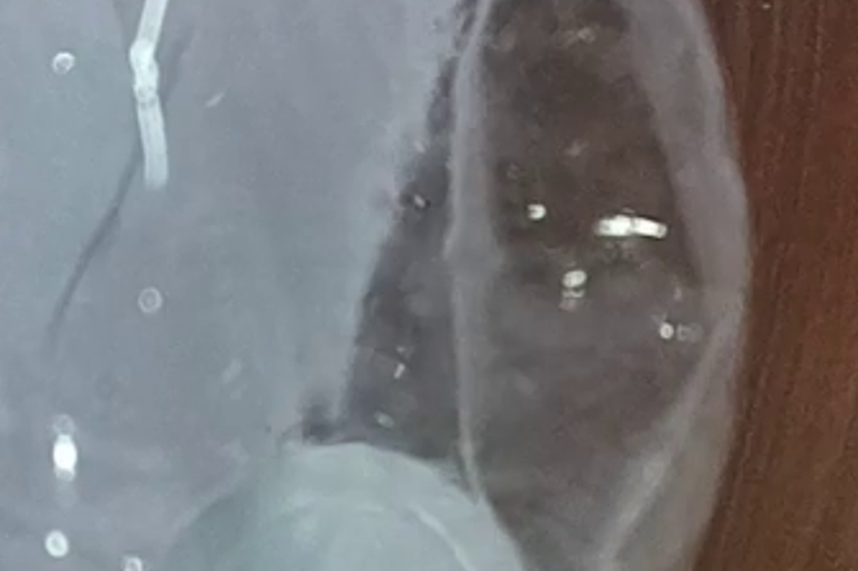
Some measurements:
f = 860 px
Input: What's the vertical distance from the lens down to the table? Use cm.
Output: 31.1
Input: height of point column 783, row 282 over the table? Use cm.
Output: 0.0
